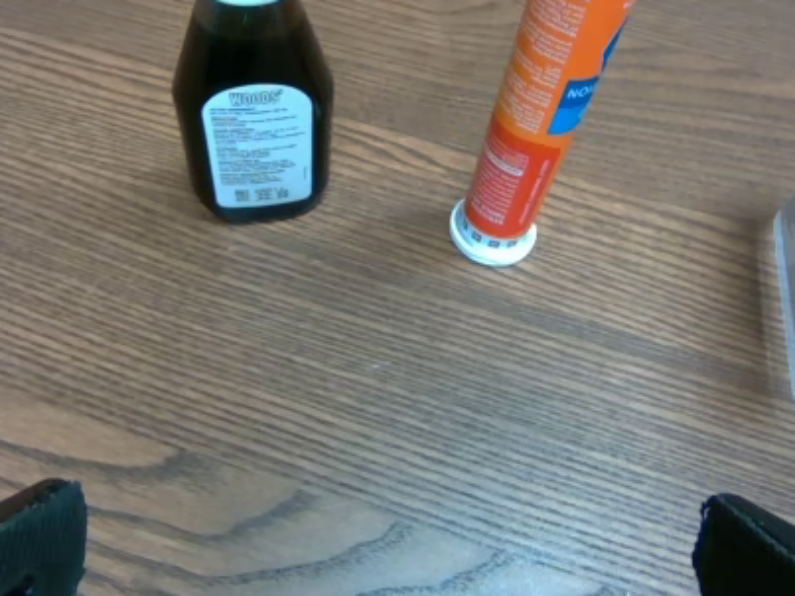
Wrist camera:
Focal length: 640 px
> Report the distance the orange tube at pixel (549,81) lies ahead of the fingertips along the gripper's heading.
Depth-wise, along the approach, the orange tube at pixel (549,81) lies in front of the fingers by 11.9 cm.
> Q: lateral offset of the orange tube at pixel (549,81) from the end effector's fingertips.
Lining my fingers up with the orange tube at pixel (549,81) takes a sideways move of 4.6 cm right.
